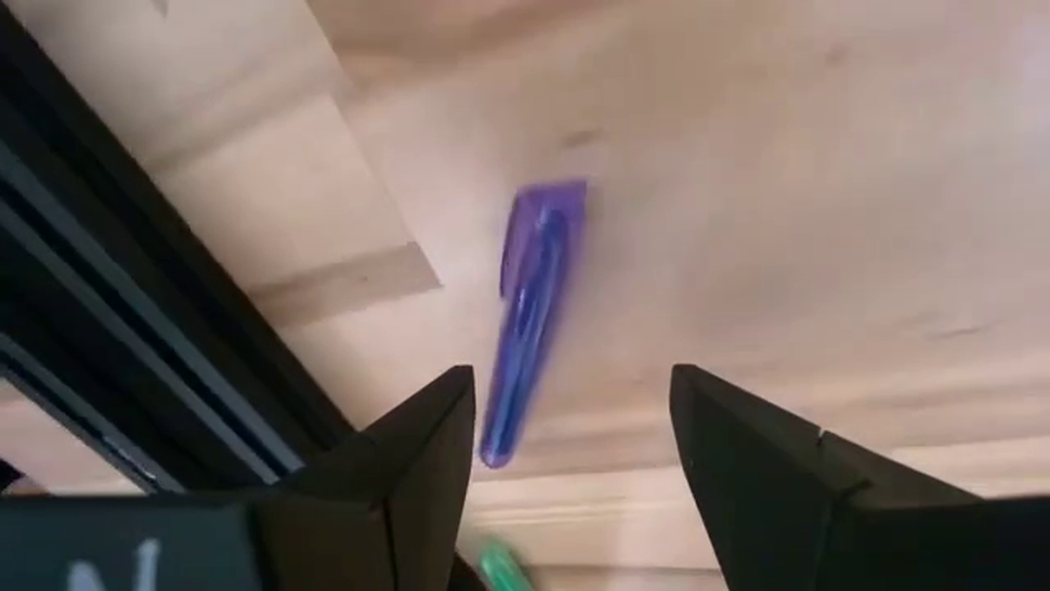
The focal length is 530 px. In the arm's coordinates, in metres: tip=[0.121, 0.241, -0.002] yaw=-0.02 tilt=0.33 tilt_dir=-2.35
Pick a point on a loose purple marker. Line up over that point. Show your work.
Loose purple marker: at (530, 316)
Going straight down, the gripper lands at: (589, 345)
Offset right in the image: about -0.012 m
Offset up in the image: about 0.011 m
Image right, in the arm's axes = (cos(yaw), sin(yaw)) = (cos(-0.02), sin(-0.02)) = (1.000, -0.020)
Image up, in the arm's axes = (-sin(yaw), cos(yaw)) = (0.020, 1.000)
Move = offset right * image right + offset up * image up = -0.012 * (1.000, -0.020) + 0.011 * (0.020, 1.000) = (-0.012, 0.011) m
New position = tip + move = (0.121, 0.241) + (-0.012, 0.011) = (0.109, 0.252) m
Length of the move = sqrt((-0.012)^2 + 0.011^2) = 0.016 m
Lined up before the move (within 0.02 m)? 0.016 < 0.02, so yes
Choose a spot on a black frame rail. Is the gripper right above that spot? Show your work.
Black frame rail: at (148, 343)
Going straight down, the gripper lands at: (589, 345)
Offset right in the image: about -0.103 m
Offset up in the image: about -0.001 m
Image right, in the arm's axes = (cos(yaw), sin(yaw)) = (cos(-0.02), sin(-0.02)) = (1.000, -0.020)
Image up, in the arm's axes = (-sin(yaw), cos(yaw)) = (0.020, 1.000)
Move = offset right * image right + offset up * image up = -0.103 * (1.000, -0.020) + (-0.001) * (0.020, 1.000) = (-0.103, 0.001) m
New position = tip + move = (0.121, 0.241) + (-0.103, 0.001) = (0.018, 0.242) m
Length of the move = sqrt((-0.103)^2 + 0.001^2) = 0.103 m
Lined up (within 0.02 m)? 0.103 >= 0.02, so no
